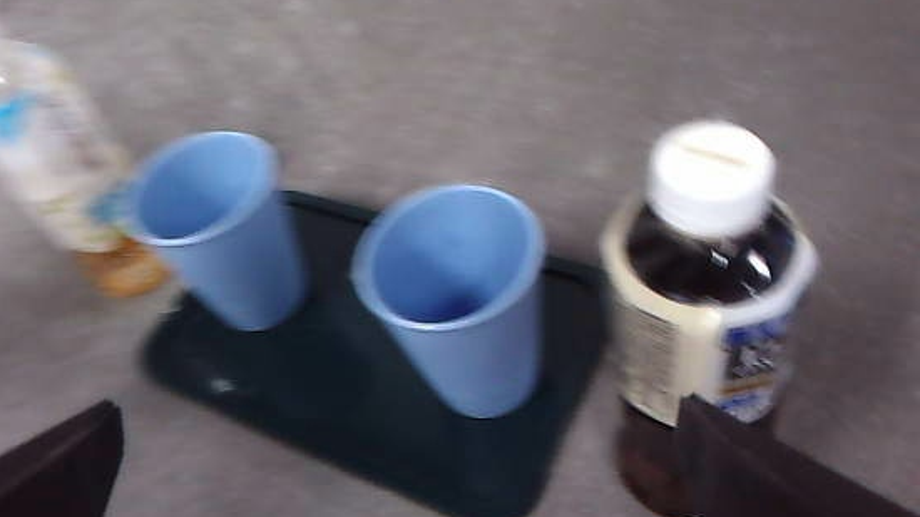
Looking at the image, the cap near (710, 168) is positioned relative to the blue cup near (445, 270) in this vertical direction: up.
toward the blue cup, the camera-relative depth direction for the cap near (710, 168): farther
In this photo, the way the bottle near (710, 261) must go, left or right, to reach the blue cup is left.
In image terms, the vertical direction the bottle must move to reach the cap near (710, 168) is up.
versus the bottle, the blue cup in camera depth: farther
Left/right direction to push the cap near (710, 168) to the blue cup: left.
